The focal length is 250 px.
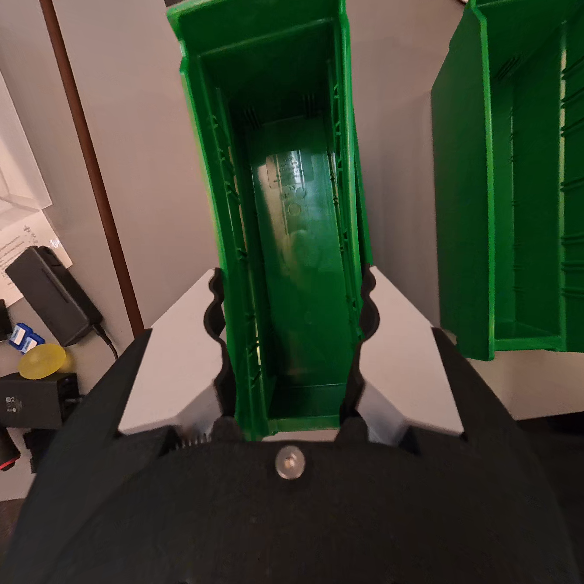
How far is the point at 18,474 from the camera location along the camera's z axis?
37.5cm

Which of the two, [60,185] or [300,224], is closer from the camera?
[300,224]

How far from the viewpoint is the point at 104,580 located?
36mm

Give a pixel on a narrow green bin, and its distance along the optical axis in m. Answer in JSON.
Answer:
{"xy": [284, 158], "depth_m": 0.220}

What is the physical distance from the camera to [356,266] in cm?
14.4

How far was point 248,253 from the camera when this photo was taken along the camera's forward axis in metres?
0.192

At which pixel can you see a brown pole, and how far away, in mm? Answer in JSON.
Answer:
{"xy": [88, 158], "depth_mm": 319}

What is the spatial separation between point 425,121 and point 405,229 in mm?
118

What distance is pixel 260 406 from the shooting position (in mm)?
177

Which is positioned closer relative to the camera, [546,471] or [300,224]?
[300,224]

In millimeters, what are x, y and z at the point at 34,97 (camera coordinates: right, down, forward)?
(-334, -253, 318)

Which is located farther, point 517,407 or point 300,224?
point 517,407

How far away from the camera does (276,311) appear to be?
0.224 meters

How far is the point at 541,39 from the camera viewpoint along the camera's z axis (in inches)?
8.61

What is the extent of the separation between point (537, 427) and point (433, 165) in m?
0.336

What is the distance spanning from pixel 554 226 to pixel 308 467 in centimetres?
31.0

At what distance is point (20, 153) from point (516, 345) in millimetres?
619

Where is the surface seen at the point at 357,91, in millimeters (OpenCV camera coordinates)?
(74, -227, 277)

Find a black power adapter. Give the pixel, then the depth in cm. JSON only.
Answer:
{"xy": [53, 293], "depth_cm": 31.7}

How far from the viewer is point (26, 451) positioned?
14.62 inches

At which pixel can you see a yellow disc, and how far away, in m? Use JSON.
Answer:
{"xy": [41, 360], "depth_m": 0.322}
